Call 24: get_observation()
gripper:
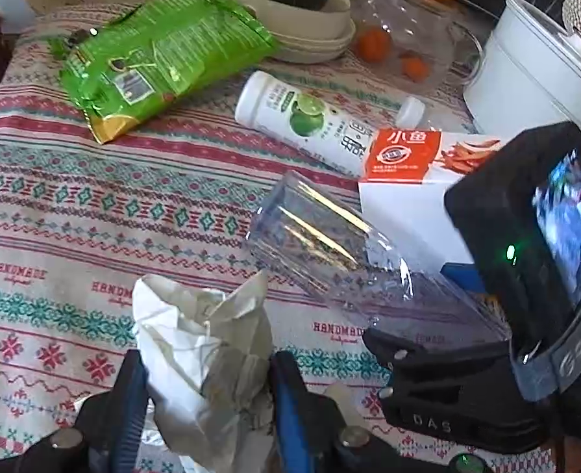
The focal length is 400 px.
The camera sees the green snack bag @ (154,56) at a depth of three hundred millimetres.
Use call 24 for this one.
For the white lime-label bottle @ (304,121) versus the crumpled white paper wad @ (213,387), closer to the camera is the crumpled white paper wad.
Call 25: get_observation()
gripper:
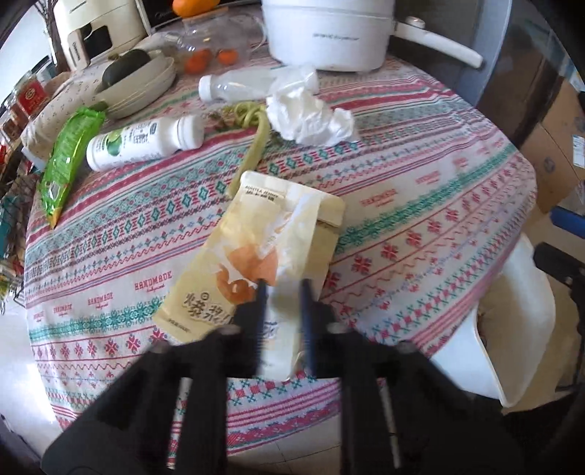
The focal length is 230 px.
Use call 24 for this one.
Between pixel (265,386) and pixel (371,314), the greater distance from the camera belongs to pixel (371,314).
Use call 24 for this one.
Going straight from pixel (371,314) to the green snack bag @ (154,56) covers two hundred sixty-six millimetres.
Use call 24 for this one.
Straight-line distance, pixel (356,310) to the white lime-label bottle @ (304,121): one hundred fifty-one millimetres.
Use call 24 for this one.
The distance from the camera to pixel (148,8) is three hundred eighteen millimetres.
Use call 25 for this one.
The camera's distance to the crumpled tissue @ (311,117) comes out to one hundred eighty millimetres.
